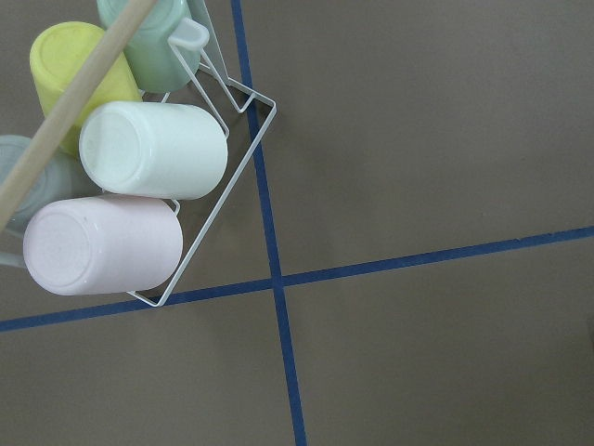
| lens-to-surface at column 239, row 128 distance | 43.2 cm |
| range to the surface at column 492, row 218 | 41.6 cm |
| depth at the surface at column 535, row 305 | 40.2 cm |
| the surface at column 270, row 353 distance from viewpoint | 39.6 cm |
| the surface at column 322, row 111 depth from viewpoint | 43.6 cm |
